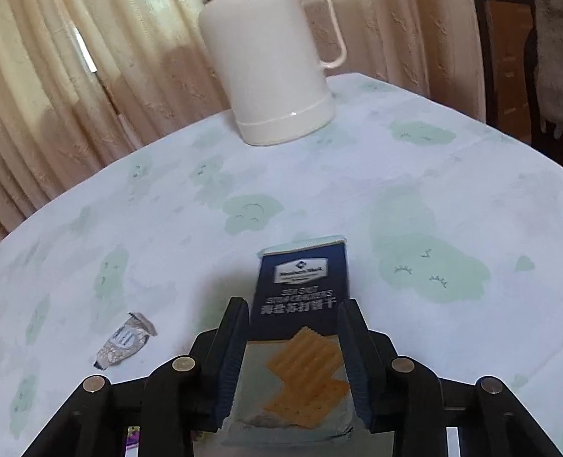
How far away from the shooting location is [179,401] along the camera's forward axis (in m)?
0.063

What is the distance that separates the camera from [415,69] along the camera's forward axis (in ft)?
2.885

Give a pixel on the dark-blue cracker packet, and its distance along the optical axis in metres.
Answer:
(297, 337), 0.134 metres

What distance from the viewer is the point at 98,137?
0.759 m

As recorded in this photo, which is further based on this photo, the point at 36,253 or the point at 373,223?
the point at 36,253

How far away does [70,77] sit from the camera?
2.069ft

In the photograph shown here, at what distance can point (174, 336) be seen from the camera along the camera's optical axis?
18.0 cm

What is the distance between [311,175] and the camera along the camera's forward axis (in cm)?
26.3

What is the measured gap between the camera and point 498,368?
0.329 feet

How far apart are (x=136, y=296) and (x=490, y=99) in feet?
2.656

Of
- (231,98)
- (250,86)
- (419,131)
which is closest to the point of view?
(419,131)

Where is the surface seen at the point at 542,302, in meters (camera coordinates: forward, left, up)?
(0.110, -0.133, -0.039)

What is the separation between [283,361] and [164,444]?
0.083m

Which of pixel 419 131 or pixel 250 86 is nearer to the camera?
pixel 419 131

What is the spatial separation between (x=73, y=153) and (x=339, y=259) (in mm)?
1007

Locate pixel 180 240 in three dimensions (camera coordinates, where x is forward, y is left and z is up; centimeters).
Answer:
(25.8, 8.9, -1.1)

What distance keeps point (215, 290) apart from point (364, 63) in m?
0.931

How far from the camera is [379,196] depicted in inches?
8.39
